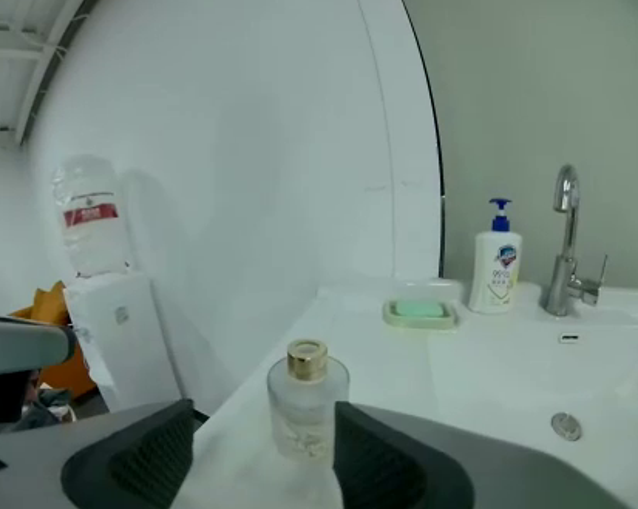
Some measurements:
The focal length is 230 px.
> What's the difference between how far the spot at pixel (207,85) is and how far the green soap dish at (422,309) is from the camera?
The distance from the camera to the spot at pixel (207,85) exceeds that to the green soap dish at (422,309) by 156 millimetres.
> Tell me how far into the scene the spot at pixel (136,395) sits, measured from the camera.
The spot at pixel (136,395) is at a depth of 621 millimetres.
> depth from camera for the spot at pixel (136,242)
The estimated depth of the spot at pixel (136,242) from the camera is 765 millimetres.
> Work out which of the spot at pixel (431,357) and the spot at pixel (340,304) is closer to the camera.
Comparing the spot at pixel (431,357) and the spot at pixel (340,304), the smaller distance from the camera belongs to the spot at pixel (431,357).
